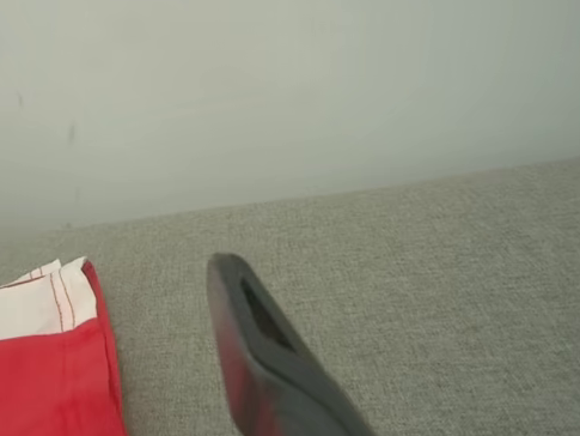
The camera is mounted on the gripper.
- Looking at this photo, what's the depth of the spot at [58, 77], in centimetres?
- roughly 40.3 centimetres
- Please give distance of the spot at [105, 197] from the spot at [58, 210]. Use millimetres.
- roughly 44 millimetres
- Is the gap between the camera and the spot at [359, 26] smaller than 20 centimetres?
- no
